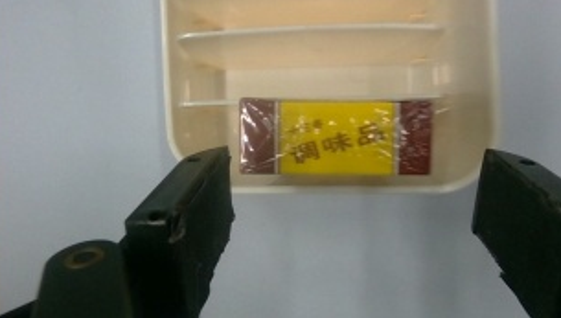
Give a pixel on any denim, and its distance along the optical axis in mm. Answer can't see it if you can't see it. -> can't see it
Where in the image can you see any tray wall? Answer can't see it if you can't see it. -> <488, 76>
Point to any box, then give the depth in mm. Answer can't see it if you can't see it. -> <337, 136>, 119 millimeters
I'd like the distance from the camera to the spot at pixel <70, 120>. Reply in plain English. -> The depth at the spot at pixel <70, 120> is 258 millimeters.
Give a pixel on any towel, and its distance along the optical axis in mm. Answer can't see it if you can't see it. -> can't see it
